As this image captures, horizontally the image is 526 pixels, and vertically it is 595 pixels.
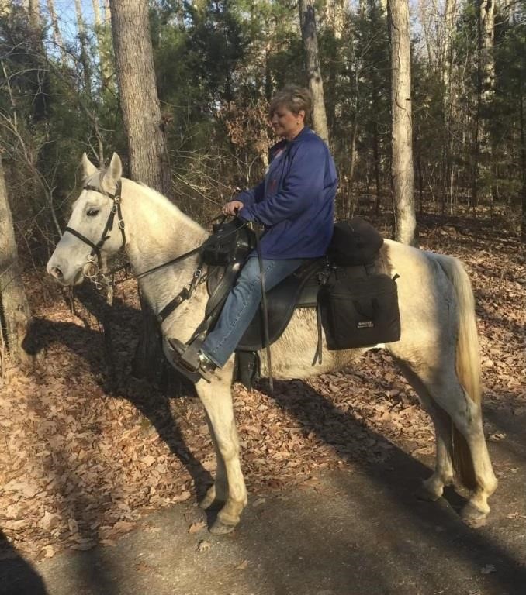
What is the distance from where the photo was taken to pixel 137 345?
6.26m

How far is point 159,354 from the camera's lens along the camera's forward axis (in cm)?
608

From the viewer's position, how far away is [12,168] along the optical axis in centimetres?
942

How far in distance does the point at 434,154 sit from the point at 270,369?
15.2m

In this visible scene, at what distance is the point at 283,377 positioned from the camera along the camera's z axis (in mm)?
3992

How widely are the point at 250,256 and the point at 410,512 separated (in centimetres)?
245

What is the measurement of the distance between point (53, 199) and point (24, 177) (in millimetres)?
702

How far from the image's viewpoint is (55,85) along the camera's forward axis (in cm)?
1123

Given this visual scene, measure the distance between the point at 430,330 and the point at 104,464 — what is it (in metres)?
3.48

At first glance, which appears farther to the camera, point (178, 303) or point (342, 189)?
point (342, 189)

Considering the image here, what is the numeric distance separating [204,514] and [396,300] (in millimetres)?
2430

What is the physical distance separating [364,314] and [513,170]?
11.6 metres

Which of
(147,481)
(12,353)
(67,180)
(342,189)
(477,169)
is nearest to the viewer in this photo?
(147,481)

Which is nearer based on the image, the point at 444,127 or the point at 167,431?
the point at 167,431

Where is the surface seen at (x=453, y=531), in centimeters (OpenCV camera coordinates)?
(144, 177, 376)

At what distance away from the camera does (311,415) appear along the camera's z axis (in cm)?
588

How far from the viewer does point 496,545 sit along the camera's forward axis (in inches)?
139

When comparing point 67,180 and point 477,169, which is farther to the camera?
point 477,169

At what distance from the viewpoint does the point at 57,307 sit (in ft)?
29.7

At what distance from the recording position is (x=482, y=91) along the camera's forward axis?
1409 cm

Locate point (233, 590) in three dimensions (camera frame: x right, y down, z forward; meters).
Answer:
(-0.20, 1.98, 3.35)

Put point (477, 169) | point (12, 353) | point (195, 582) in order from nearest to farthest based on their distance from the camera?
point (195, 582) < point (12, 353) < point (477, 169)

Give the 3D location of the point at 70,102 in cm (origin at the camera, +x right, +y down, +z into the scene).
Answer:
(-427, -432, 1102)
